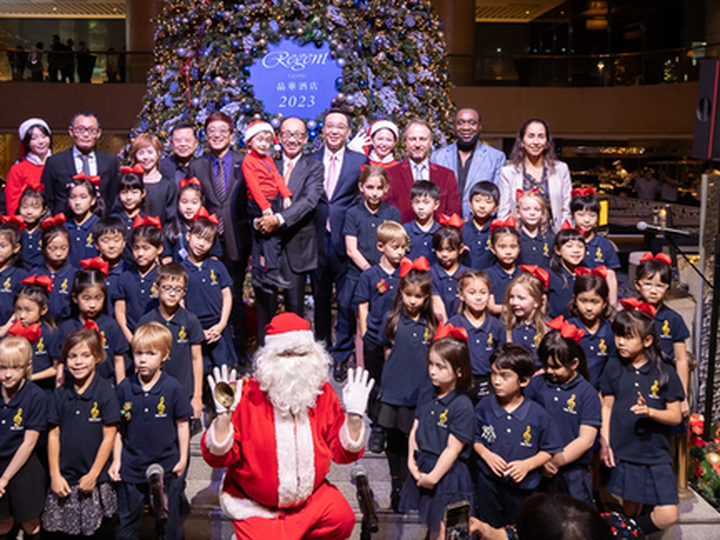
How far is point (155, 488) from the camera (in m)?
2.599
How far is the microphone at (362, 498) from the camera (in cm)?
255.6
